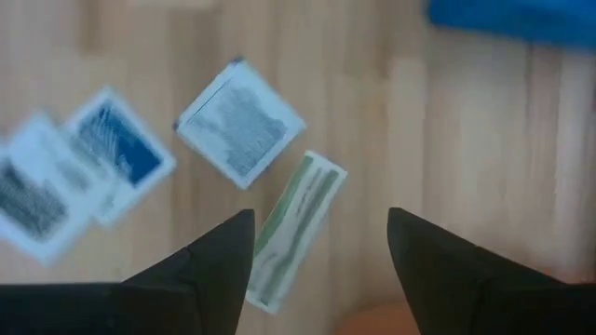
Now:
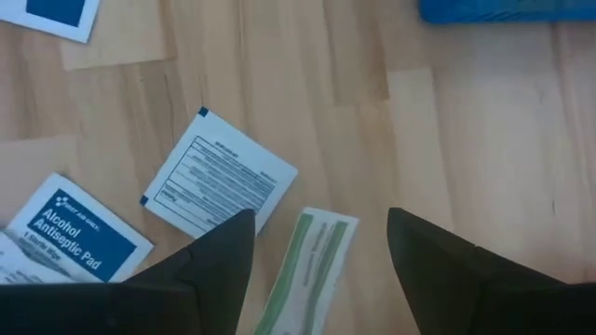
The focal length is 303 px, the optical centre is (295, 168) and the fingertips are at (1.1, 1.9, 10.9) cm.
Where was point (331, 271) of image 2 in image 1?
[319, 210]
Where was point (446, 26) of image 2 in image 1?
[447, 29]
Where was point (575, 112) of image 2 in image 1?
[534, 119]
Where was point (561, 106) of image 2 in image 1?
[524, 112]
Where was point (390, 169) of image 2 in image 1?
[380, 139]
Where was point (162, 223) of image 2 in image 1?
[187, 147]
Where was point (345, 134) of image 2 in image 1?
[348, 102]
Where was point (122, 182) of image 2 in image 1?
[161, 106]
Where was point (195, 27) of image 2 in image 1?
out of view
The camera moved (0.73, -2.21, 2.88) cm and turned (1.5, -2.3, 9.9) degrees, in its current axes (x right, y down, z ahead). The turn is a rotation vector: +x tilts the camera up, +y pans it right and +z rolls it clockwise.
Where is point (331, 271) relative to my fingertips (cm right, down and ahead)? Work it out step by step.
Match in image 1: (319, 210)
Lens distortion: small
With the camera's turn undone = (319, 210) rotated by (-1.5, 2.3, -9.9) degrees = (339, 212)
Shift in y = 212 - 271 = -59 px
Pixels from centre = 212 - 168 = 44 px
Depth = (focal length * move down - pixels from centre * move ahead) / shift = (303 * (-2.21) - 44 * 2.88) / (-59) = (-669.63 - 126.72) / (-59) = -796.35 / (-59) = 13.5 cm
Right of the camera = (x - centre x) * depth / focal length = (331 - 295) * 13.5 / 303 = 1.6 cm
Down from the camera = (y - centre y) * depth / focal length = (271 - 168) * 13.5 / 303 = 4.6 cm
Offset = (right, down, depth) - fingertips = (1.6, 4.6, 13.5) - (1.1, 1.9, 10.9) = (0.5, 2.7, 2.6) cm
Between the fingers? no
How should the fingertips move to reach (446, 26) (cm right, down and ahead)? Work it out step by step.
Match in image 1: (447, 29)
Lens distortion: small
With the camera's turn undone = (447, 29) rotated by (-1.5, 2.3, -9.9) degrees = (434, 11)
Shift in y = 11 - 26 = -15 px
Pixels from centre = 11 - 168 = -157 px
Depth = (focal length * move down - pixels from centre * move ahead) / shift = (303 * (-2.21) - (-157) * 2.88) / (-15) = (-669.63 - (-452.16)) / (-15) = -217.47 / (-15) = 14.5 cm
Right of the camera = (x - centre x) * depth / focal length = (446 - 295) * 14.5 / 303 = 7.2 cm
Down from the camera = (y - centre y) * depth / focal length = (26 - 168) * 14.5 / 303 = -6.8 cm
Offset = (right, down, depth) - fingertips = (7.2, -6.8, 14.5) - (1.1, 1.9, 10.9) = (6.1, -8.7, 3.6) cm
Between the fingers? no
